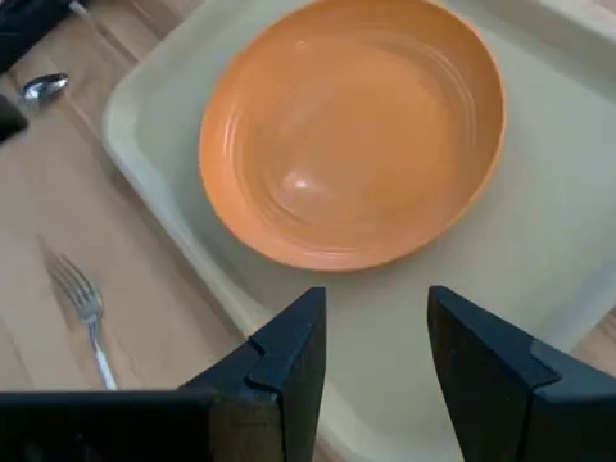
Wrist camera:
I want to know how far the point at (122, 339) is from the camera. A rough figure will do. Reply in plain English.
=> 37 centimetres, roughly.
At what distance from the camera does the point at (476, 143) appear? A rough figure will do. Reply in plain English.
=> About 31 centimetres.
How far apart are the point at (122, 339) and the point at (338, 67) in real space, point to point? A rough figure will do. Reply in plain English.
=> Around 31 centimetres.
